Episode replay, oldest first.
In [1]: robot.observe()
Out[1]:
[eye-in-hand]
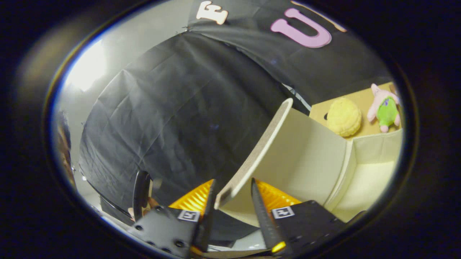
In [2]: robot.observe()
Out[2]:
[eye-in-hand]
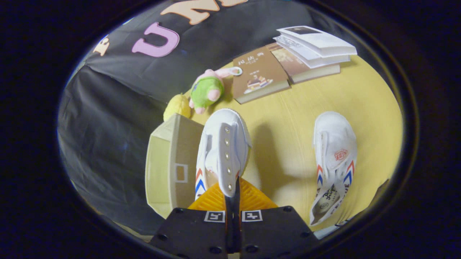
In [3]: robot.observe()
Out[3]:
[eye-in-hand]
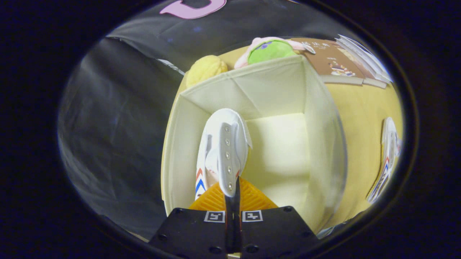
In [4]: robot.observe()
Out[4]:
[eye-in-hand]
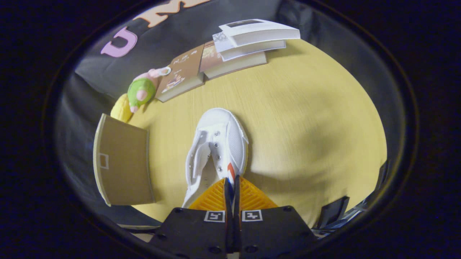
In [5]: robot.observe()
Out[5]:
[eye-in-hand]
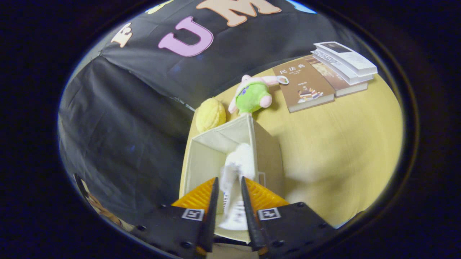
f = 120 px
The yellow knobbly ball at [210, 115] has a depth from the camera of 47.1 centimetres.
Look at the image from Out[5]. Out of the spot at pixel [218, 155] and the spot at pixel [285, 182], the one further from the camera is the spot at pixel [218, 155].
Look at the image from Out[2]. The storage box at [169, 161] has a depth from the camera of 17.4 centimetres.
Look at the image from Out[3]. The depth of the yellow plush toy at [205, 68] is 30.0 centimetres.
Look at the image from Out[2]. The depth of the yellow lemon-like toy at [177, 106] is 47.1 centimetres.
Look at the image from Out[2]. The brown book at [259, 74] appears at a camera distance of 30.4 centimetres.
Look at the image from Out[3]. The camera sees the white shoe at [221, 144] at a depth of 11.6 centimetres.
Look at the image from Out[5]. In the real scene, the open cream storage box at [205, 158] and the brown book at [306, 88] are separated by 39.7 centimetres, point to point.
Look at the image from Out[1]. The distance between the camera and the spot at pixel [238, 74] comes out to 64.6 centimetres.
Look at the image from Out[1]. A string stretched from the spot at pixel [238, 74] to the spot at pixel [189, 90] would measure 31.6 centimetres.
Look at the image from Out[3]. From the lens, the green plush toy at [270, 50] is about 19.6 centimetres away.
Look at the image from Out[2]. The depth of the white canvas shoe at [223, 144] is 12.0 centimetres.
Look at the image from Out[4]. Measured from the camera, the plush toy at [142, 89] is 28.4 centimetres away.
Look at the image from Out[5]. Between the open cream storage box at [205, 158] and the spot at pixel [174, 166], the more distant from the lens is the spot at pixel [174, 166].
